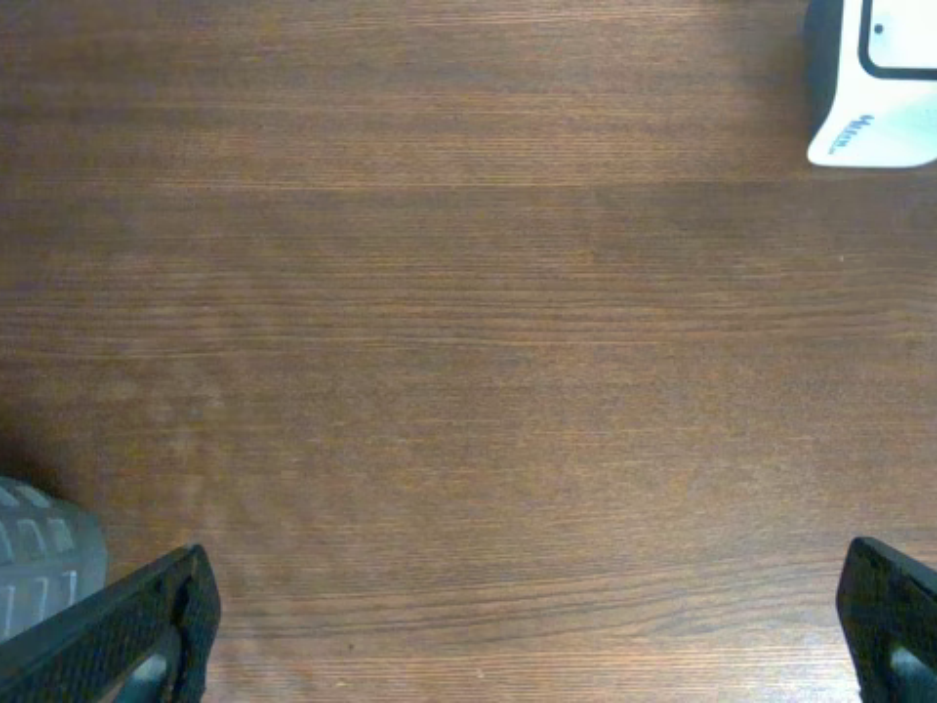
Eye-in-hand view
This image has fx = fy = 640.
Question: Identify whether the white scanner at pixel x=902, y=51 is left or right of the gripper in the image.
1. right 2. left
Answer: 1. right

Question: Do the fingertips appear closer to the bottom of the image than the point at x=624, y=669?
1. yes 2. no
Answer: 2. no

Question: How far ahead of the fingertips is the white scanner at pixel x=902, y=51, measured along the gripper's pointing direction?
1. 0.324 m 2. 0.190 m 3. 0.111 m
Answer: 1. 0.324 m

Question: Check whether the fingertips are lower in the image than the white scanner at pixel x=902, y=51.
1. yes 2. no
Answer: 1. yes

